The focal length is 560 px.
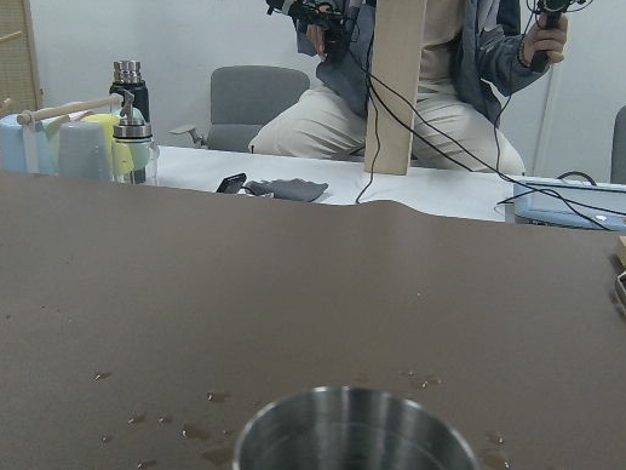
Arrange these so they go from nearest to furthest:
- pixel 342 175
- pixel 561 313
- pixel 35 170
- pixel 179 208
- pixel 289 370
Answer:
pixel 289 370 → pixel 561 313 → pixel 179 208 → pixel 35 170 → pixel 342 175

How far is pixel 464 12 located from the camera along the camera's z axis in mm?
1533

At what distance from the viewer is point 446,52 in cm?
159.6

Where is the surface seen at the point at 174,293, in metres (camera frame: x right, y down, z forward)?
(-0.106, 0.045, 0.426)

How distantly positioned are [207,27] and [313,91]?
113.9 cm

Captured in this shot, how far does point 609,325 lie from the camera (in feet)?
1.346

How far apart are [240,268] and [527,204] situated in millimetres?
641

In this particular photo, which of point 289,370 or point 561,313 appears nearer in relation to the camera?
point 289,370

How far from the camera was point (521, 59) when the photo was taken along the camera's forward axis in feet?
4.644

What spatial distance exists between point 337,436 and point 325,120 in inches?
55.74

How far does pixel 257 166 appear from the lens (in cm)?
126.2

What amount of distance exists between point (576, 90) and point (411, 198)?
1.616 m

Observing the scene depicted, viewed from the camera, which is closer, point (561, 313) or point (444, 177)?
point (561, 313)

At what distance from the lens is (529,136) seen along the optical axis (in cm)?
241.6

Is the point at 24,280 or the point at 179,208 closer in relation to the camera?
the point at 24,280

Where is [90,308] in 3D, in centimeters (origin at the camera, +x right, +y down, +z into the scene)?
(-16.1, 5.3, 39.9)

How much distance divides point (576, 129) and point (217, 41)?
158.5cm

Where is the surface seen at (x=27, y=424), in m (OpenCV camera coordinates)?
(-0.146, 0.097, 0.281)

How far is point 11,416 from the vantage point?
28.6 centimetres

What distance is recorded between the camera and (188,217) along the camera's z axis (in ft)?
1.952

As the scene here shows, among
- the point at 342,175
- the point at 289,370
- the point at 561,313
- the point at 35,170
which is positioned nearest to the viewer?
the point at 289,370

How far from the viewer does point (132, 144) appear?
2.481ft

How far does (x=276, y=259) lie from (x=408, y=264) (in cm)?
11.6
